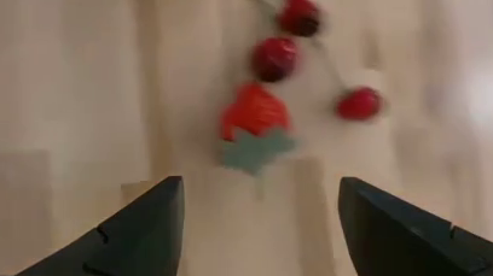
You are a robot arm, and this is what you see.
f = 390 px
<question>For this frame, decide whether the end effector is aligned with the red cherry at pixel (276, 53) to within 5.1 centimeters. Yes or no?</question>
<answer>Yes</answer>
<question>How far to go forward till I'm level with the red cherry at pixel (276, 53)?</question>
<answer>3.9 inches</answer>
